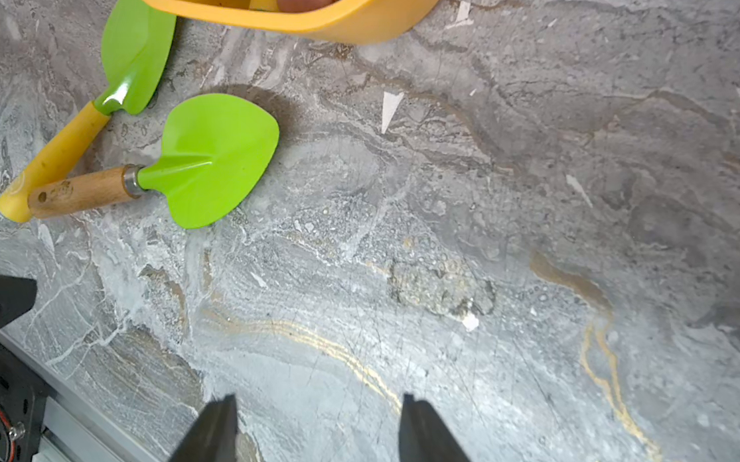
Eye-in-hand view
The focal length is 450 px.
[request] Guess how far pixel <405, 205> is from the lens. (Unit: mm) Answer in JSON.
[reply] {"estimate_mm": 210}
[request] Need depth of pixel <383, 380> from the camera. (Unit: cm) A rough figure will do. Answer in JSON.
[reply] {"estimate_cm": 22}
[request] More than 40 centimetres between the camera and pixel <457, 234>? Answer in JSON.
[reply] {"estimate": false}
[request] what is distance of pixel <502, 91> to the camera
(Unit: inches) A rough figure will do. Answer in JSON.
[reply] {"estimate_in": 7}
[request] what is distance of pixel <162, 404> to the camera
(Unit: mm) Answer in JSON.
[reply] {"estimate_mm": 285}
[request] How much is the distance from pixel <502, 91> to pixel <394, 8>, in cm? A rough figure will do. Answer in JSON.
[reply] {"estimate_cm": 6}
